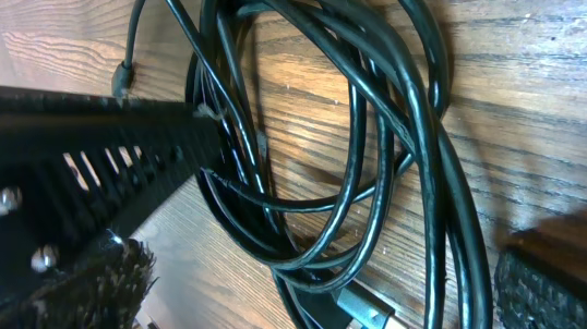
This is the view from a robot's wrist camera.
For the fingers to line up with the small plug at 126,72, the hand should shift 0.132 metres to the left.
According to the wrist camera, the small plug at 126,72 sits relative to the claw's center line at 0.011 metres up.
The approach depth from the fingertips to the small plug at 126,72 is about 0.150 metres.
